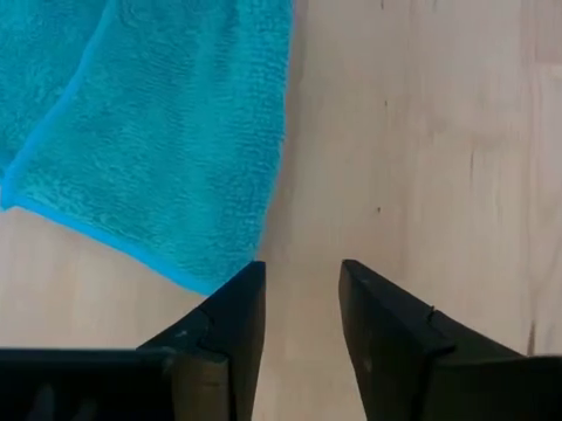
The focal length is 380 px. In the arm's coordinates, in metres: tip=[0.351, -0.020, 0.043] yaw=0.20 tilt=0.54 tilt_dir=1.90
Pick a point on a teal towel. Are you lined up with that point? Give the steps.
Teal towel: at (101, 103)
Spot straight below the gripper: (303, 281)
Offset right in the image ~ -0.087 m
Offset up in the image ~ 0.076 m
Image right, in the arm's axes = (cos(yaw), sin(yaw)) = (cos(0.20), sin(0.20)) = (0.980, 0.199)
Image up, in the arm's axes = (-sin(yaw), cos(yaw)) = (-0.199, 0.980)
Move = offset right * image right + offset up * image up = -0.087 * (0.980, 0.199) + 0.076 * (-0.199, 0.980) = (-0.100, 0.057) m
New position = tip + move = (0.351, -0.020) + (-0.100, 0.057) = (0.251, 0.037) m
Length of the move = sqrt((-0.100)**2 + 0.057**2) = 0.115 m
Lined up (within 0.02 m)? 0.115 >= 0.02, so no
